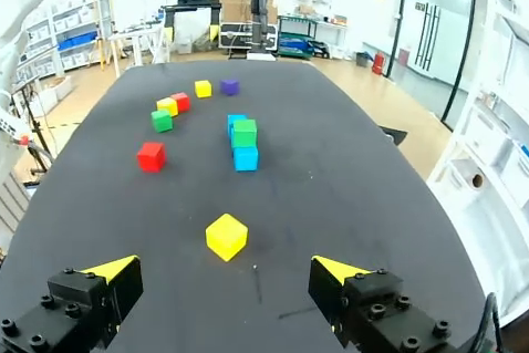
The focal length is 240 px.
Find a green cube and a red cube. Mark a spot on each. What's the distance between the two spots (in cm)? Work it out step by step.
Green cube: at (162, 118), depth ≈ 38.9 cm
Red cube: at (152, 155), depth ≈ 30.7 cm
Gap across the image ≈ 7.4 cm
Depth gap = 38.9 - 30.7 = 8.2 cm
Total distance = √(gap across the image² + depth gap²) = √(7.4² + 8.2²) = 11.0 cm
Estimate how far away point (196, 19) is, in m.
3.354
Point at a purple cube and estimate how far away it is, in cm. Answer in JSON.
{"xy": [230, 85], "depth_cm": 50.8}
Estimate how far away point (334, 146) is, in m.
0.382
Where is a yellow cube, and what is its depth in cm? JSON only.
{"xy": [225, 235], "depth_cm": 21.8}
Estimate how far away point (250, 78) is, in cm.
61.1
